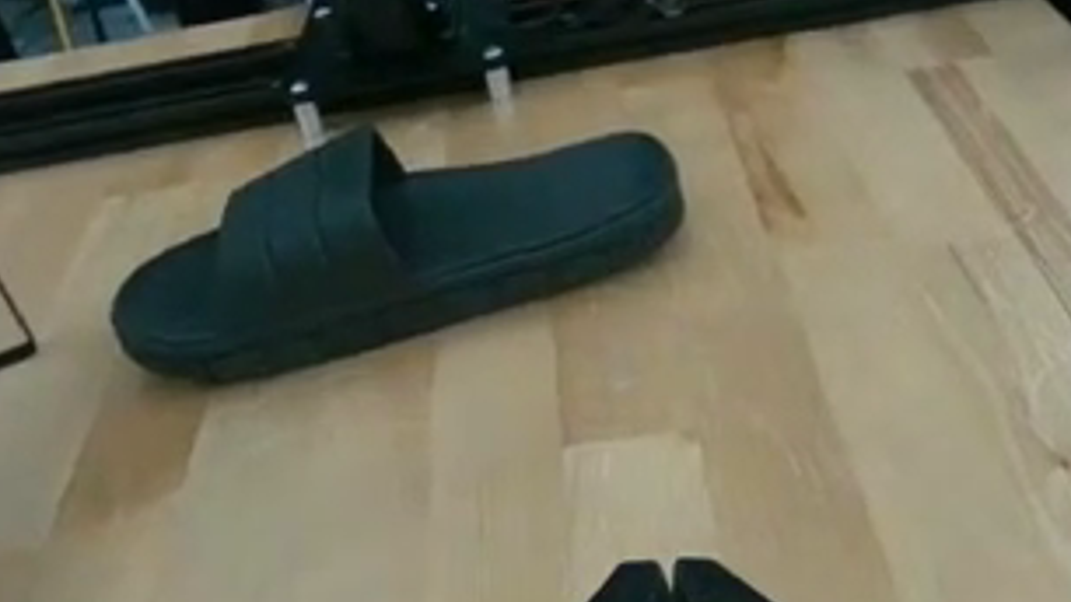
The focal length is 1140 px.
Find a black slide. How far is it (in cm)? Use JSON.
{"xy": [365, 253], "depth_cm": 43.2}
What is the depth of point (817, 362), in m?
0.41
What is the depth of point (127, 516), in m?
0.41
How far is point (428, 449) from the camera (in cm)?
41.2
